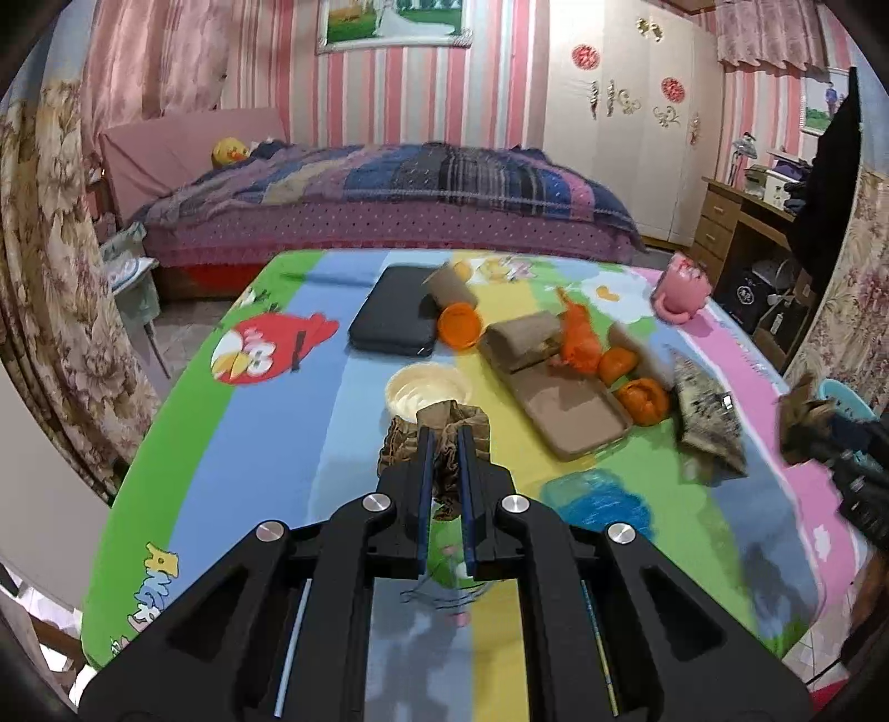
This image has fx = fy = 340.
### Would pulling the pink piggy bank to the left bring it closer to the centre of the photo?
yes

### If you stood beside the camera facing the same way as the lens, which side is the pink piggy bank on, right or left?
right

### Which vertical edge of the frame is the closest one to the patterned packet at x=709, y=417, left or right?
right

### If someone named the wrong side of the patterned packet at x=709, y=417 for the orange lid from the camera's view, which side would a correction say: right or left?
left

